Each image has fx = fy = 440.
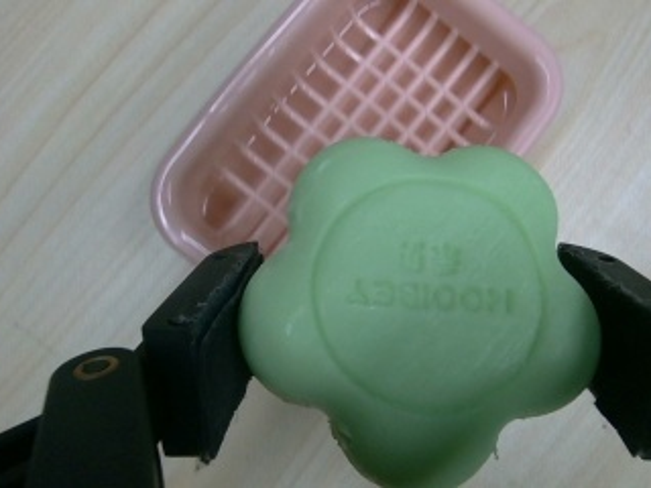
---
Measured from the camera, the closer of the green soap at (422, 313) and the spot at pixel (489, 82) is the green soap at (422, 313).
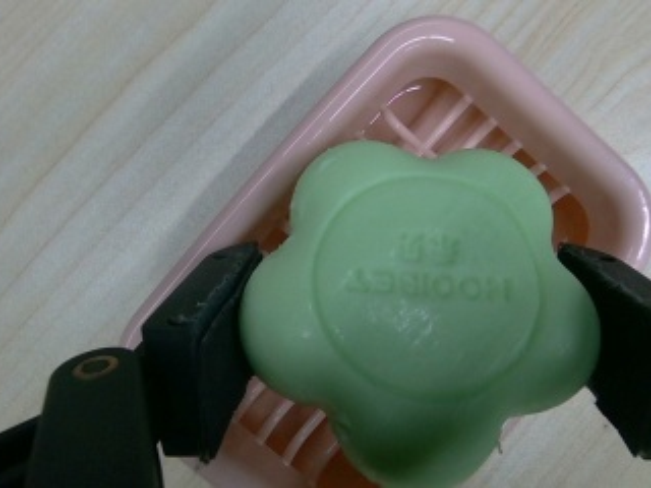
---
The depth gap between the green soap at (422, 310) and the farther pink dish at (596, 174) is 3.8 cm.
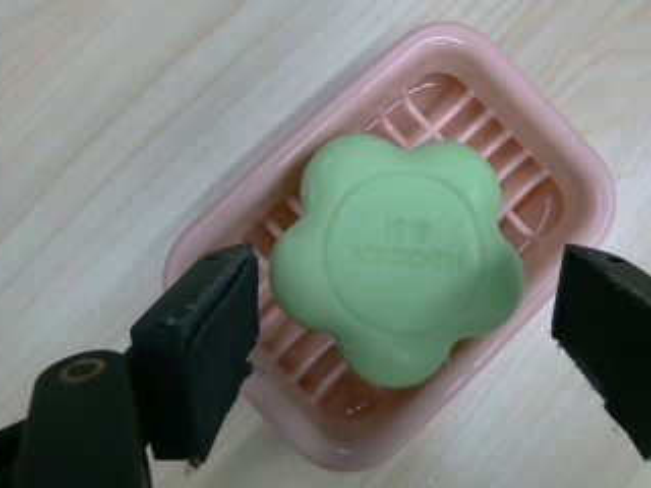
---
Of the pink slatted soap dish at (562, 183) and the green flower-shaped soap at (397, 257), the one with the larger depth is the pink slatted soap dish.
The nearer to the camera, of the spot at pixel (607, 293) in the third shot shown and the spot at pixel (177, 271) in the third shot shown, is the spot at pixel (607, 293) in the third shot shown.
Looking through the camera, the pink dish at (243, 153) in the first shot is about 15.6 cm away.
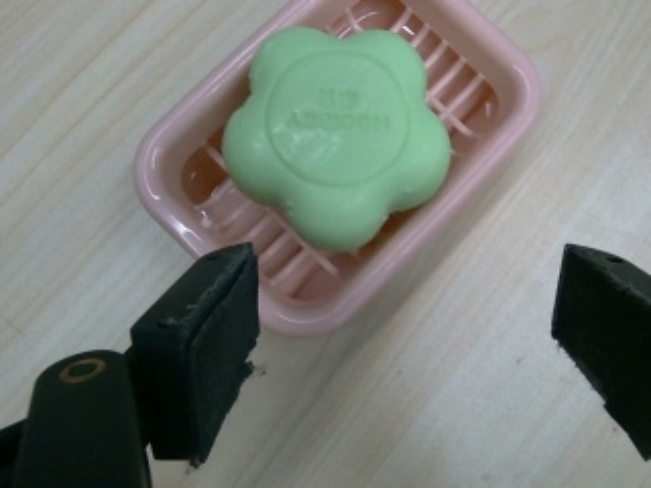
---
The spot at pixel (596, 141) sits 16.9 cm from the camera.
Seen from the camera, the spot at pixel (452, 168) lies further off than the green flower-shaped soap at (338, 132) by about 2.8 cm.
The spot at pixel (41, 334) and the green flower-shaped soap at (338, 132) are 13.2 cm apart.
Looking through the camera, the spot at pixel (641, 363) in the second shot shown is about 6.7 cm away.
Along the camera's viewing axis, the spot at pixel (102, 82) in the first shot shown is 17.2 cm out.
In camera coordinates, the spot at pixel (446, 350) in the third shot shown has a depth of 10.5 cm.
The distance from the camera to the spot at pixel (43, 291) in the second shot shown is 13.8 cm.
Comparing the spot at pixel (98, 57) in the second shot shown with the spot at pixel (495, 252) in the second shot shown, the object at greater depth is the spot at pixel (98, 57) in the second shot shown.
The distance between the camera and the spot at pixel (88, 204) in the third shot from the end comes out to 13.7 cm.
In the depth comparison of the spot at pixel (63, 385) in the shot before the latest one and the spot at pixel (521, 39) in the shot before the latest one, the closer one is the spot at pixel (63, 385) in the shot before the latest one.
